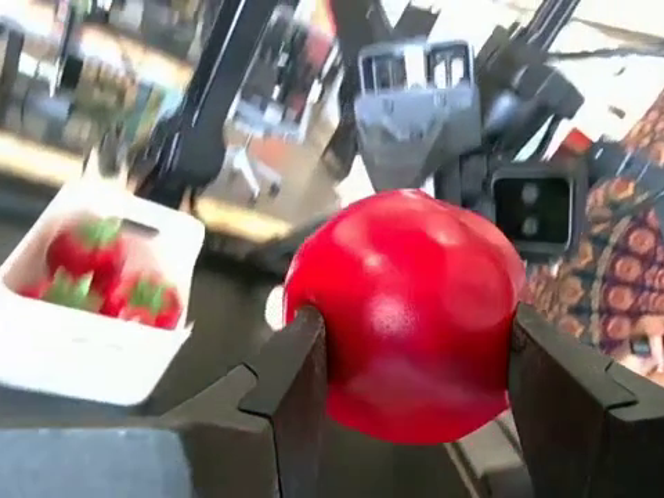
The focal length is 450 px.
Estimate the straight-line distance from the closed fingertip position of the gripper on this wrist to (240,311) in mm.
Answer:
475

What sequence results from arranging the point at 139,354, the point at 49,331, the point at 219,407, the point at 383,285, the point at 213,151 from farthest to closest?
the point at 213,151, the point at 139,354, the point at 49,331, the point at 383,285, the point at 219,407

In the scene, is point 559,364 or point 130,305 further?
point 130,305

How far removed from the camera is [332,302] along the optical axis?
96 millimetres

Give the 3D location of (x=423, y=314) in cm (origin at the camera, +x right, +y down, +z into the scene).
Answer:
(1.8, 1.3, 8.8)

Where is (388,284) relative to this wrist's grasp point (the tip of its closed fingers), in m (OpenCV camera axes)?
(-0.009, -0.013, -0.018)

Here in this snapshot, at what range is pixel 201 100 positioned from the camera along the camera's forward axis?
50.9cm

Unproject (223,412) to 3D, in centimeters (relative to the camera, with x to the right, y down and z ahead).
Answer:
(-1.4, 2.2, 6.0)

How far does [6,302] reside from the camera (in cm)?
32.1

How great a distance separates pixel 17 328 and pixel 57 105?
229.8cm

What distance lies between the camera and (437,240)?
9.2cm

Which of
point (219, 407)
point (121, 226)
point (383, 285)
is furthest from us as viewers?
point (121, 226)

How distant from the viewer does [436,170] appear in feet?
0.723

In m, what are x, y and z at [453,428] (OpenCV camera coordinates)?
(0.026, 0.039, 0.095)

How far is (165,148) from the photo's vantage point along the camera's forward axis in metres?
0.524

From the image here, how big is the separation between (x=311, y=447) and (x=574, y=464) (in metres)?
0.045

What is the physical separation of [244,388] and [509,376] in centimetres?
5.5

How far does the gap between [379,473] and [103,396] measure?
0.265 meters

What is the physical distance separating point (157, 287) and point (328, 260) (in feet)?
1.188

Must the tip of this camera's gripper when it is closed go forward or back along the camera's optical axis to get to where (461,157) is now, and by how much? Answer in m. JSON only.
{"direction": "forward", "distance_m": 0.119}

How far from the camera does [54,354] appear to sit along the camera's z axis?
348 mm

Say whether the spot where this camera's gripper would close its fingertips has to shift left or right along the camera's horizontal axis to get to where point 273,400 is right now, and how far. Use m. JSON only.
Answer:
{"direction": "left", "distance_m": 0.028}

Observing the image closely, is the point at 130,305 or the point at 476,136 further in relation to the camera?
the point at 130,305

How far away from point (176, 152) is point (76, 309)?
0.738ft

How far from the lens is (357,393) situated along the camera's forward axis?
9.6 cm

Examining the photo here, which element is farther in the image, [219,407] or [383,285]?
[383,285]

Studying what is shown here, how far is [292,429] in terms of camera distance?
70 millimetres
